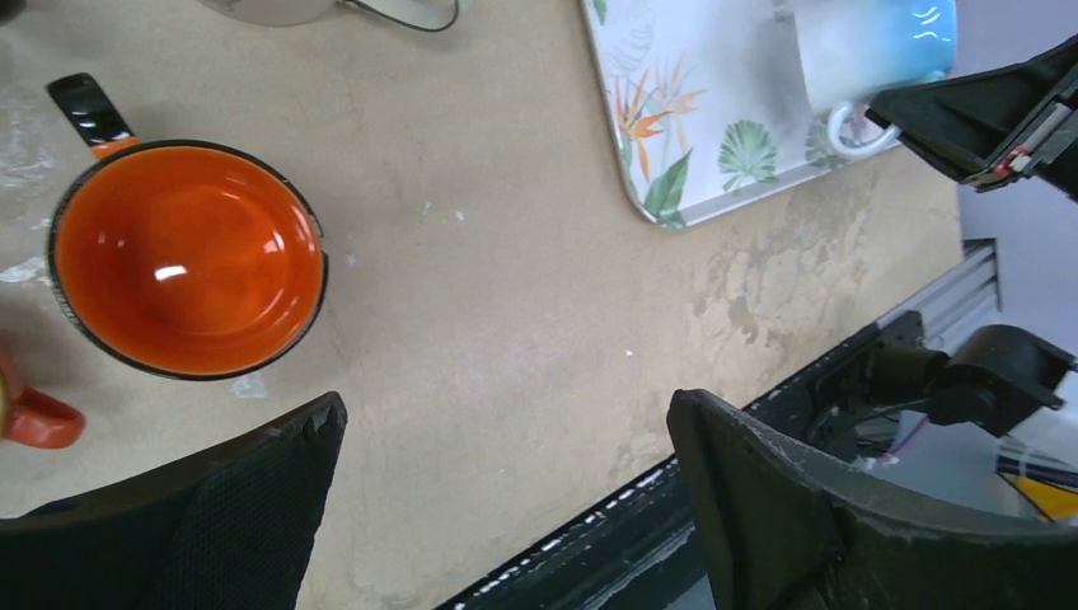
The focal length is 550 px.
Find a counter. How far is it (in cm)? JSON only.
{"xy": [509, 254], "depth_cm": 35.7}
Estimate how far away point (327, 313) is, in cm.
30.3
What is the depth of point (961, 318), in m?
0.673
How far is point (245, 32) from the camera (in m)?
0.273
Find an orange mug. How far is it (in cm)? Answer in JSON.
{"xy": [184, 261], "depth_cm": 26.1}
